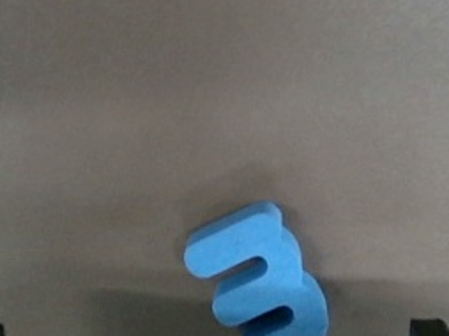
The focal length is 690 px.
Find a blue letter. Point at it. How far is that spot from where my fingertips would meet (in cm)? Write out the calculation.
Where the fingertips would meet: pixel (208, 335), depth ≈ 16.4 cm
Blue letter: pixel (258, 289), depth ≈ 15.7 cm
Forward = object depth − fingertip depth = 15.7 − 16.4 = -0.7 cm
Right of the fingertips ≈ 1.2 cm
Down from the fingertips ≈ -1.3 cm
Straight-line distance = √(forward² + right² + down²) = √((-0.7)² + 1.2² + (-1.3)²) = 1.9 cm
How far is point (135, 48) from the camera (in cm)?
15.6
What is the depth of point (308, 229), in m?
0.16
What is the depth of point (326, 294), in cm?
16.7
